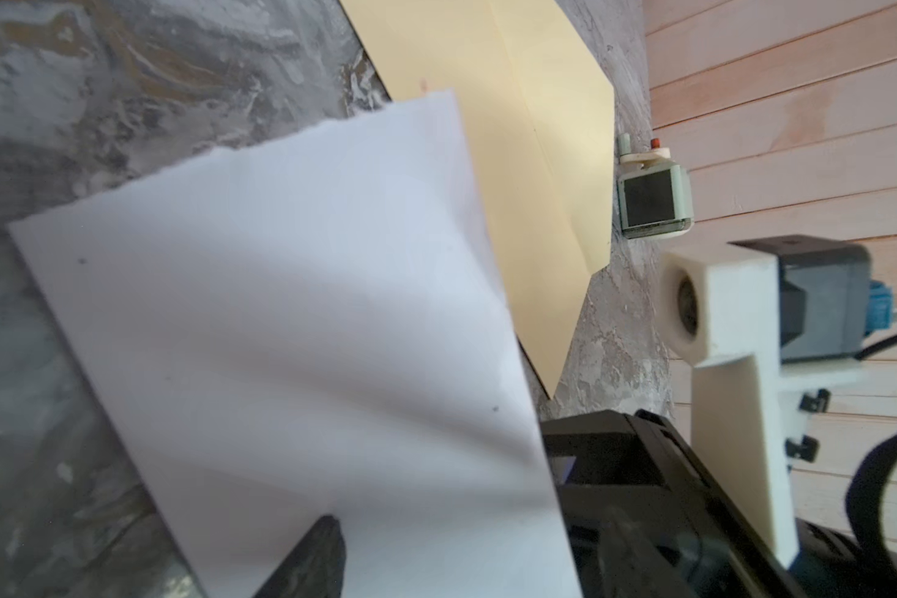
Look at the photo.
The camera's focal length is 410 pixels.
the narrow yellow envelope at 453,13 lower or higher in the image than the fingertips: Higher.
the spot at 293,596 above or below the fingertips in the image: Below.
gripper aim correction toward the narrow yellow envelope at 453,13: Left by 1 cm / up by 11 cm.
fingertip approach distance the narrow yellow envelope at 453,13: 16 cm.
